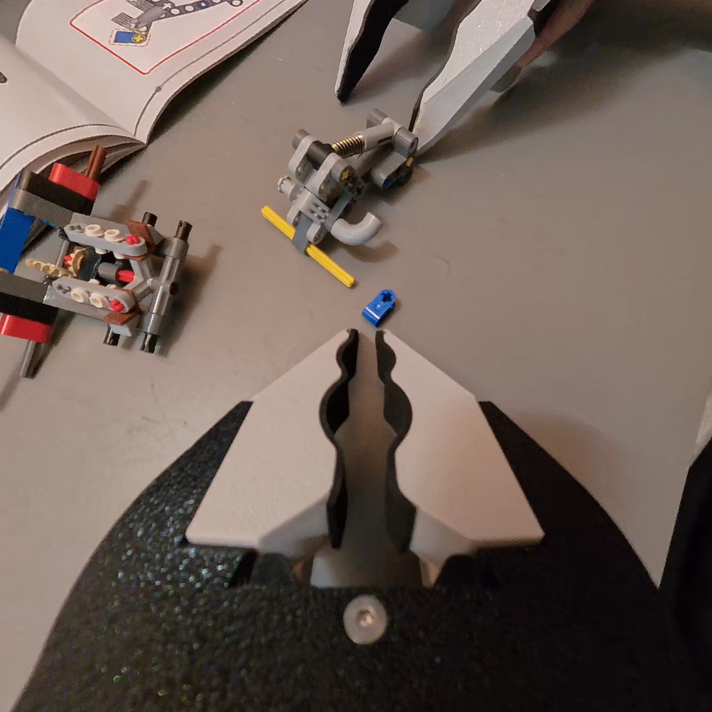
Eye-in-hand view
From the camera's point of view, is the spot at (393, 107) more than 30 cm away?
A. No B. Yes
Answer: A
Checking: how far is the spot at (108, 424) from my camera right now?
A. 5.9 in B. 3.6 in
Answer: A
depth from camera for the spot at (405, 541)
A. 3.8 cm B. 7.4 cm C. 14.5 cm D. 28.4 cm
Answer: B
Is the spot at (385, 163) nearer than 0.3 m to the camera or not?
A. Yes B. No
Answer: A
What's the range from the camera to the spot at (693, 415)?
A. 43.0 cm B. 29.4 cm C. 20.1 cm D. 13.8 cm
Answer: D
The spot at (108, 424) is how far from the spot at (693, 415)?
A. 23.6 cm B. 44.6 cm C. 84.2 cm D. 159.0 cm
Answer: A
